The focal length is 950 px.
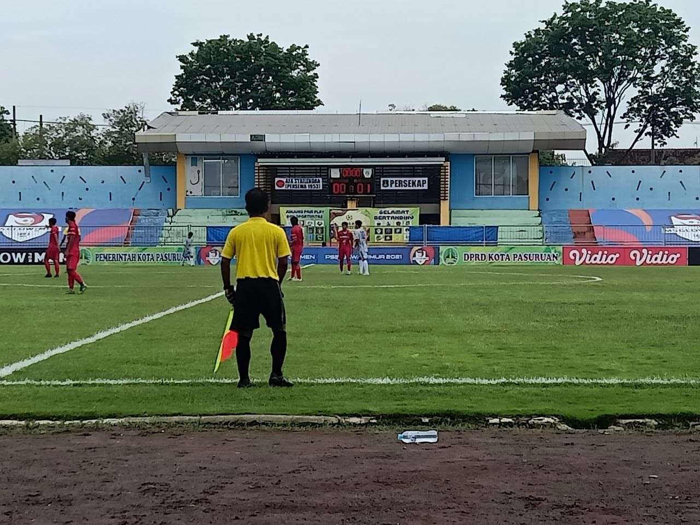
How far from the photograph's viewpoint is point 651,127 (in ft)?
227

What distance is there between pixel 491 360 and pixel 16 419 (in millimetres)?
5154

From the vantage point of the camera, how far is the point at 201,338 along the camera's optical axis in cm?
1252

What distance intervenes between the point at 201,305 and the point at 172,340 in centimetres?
557

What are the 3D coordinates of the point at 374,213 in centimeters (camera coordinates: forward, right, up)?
(4938, 130, 258)

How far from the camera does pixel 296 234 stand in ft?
90.5

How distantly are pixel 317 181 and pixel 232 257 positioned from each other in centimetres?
4448

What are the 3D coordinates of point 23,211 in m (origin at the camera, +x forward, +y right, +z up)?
(53.03, -18.30, 2.83)

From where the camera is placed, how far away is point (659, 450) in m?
6.37

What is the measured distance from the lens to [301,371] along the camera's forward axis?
968cm

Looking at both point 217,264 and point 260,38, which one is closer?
point 217,264

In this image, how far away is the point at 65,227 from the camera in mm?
47531

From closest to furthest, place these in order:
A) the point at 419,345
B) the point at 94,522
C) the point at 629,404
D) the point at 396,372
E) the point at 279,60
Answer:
1. the point at 94,522
2. the point at 629,404
3. the point at 396,372
4. the point at 419,345
5. the point at 279,60

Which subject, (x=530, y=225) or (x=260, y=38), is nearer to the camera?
(x=530, y=225)

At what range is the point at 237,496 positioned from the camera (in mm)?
5301

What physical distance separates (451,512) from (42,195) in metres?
55.6

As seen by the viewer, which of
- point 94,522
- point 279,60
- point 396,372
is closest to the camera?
point 94,522

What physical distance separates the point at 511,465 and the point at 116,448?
269 centimetres

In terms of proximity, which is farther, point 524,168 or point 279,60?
point 279,60

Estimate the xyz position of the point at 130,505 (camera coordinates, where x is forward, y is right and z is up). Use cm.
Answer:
(515, -119, -132)

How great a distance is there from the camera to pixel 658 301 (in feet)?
60.1

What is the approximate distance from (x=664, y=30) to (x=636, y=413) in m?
62.7

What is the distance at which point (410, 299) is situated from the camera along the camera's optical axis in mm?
19281
